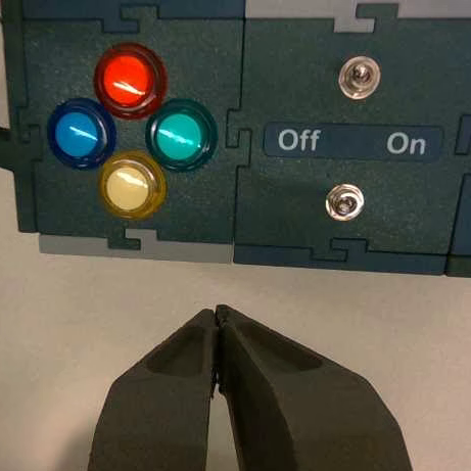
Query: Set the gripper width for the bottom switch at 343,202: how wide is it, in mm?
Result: 17 mm
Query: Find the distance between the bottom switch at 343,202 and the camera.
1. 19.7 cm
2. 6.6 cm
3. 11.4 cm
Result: 1
